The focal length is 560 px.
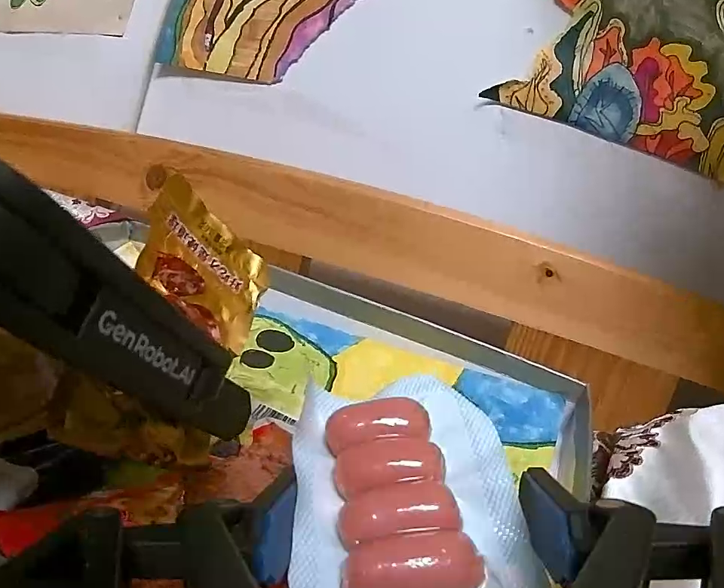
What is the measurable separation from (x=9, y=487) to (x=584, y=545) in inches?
7.00

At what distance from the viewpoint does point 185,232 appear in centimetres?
19.1

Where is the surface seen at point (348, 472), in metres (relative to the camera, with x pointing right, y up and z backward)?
(-0.004, -0.043, -0.131)

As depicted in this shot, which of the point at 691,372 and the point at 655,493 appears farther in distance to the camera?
the point at 691,372

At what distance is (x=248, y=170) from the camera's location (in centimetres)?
37.2

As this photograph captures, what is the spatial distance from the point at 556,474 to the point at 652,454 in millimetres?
54

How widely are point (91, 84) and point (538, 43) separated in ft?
1.333

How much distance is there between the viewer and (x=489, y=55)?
15.19 inches

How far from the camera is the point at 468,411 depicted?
0.149m

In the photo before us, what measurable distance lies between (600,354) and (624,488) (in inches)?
5.02

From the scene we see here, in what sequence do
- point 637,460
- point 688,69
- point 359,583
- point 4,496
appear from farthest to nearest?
point 688,69, point 637,460, point 4,496, point 359,583

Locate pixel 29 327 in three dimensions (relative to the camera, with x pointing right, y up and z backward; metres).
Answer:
(-0.066, -0.005, -0.097)

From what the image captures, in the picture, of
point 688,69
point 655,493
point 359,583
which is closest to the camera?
point 359,583

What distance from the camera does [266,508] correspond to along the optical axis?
10.4 cm

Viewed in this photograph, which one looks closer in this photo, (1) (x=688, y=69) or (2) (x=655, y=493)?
(2) (x=655, y=493)

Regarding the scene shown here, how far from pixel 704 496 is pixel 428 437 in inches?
6.08

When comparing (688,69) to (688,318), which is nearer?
(688,318)

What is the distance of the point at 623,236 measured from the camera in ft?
1.232

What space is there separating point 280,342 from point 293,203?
9.3 cm

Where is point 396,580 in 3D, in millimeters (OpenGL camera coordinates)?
(6, -61, -108)

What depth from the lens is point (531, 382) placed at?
1.032ft

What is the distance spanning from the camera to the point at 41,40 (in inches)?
19.12

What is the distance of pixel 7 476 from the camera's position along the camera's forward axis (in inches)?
6.31
